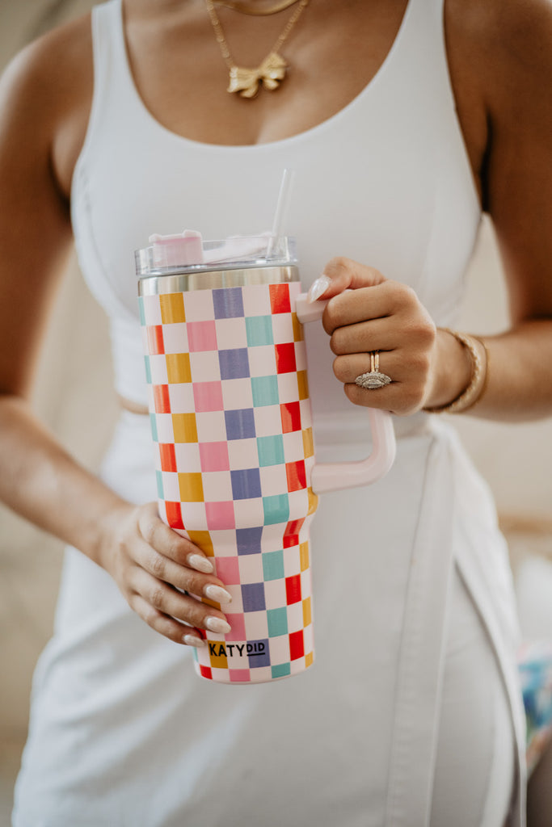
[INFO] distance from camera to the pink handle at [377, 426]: 61.1 centimetres
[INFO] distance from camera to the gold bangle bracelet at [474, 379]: 70.3 centimetres
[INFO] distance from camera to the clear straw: 61.0 centimetres
